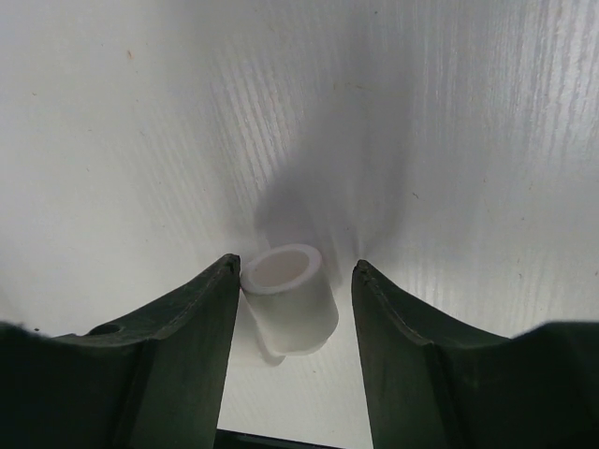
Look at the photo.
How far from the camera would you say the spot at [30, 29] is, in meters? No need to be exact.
0.13m.
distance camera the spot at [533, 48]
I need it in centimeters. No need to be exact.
10cm.
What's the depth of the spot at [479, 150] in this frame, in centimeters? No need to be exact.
12cm.
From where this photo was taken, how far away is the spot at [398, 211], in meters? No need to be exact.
0.14m.
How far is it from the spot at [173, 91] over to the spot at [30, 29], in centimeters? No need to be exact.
6cm.
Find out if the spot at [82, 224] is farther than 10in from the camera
No.
